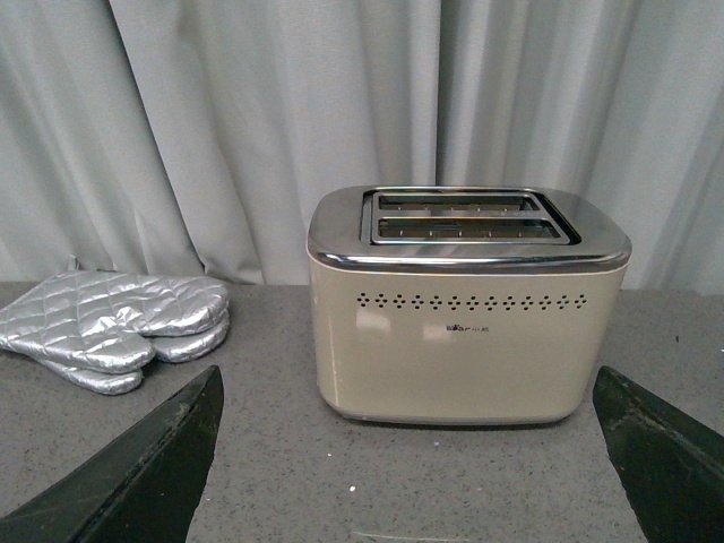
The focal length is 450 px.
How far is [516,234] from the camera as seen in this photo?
0.376m

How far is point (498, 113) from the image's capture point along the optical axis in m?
0.544

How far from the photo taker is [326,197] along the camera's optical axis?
42.1cm

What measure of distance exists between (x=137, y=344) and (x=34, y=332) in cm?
12.8

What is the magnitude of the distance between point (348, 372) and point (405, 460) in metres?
0.091

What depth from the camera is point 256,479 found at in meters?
0.369

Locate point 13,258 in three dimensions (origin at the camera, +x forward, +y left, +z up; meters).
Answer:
(0.626, 0.491, 0.026)

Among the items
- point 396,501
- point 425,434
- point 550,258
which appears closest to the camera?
point 550,258

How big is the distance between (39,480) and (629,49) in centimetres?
73.0

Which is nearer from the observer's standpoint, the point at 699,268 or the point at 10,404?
the point at 10,404

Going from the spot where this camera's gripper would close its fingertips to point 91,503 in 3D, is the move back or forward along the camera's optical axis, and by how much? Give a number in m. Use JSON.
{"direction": "back", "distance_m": 0.039}

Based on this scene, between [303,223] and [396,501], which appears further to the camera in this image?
[303,223]

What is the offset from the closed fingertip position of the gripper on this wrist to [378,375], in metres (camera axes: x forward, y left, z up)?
(0.275, -0.005, -0.059)

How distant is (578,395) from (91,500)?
416 millimetres

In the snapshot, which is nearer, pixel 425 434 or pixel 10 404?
pixel 425 434

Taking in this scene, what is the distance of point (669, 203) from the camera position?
53.8 cm

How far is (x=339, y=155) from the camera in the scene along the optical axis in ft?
1.743

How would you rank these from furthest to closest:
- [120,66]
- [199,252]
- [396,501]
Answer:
[199,252] > [120,66] > [396,501]

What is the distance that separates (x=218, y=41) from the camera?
0.502 m

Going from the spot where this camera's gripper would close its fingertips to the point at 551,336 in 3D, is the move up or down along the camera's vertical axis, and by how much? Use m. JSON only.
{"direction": "down", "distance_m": 0.024}

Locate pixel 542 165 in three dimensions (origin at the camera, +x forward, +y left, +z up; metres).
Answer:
(0.559, -0.224, 0.138)

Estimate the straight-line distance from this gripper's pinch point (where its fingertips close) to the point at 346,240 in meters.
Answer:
0.249

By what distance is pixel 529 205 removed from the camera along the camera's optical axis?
41.5cm

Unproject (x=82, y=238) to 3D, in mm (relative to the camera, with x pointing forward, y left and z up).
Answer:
(619, 389, 53)

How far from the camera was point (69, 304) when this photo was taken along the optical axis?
0.528 meters

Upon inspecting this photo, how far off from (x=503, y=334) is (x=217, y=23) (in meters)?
0.445

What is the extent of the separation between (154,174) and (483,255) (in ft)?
1.395
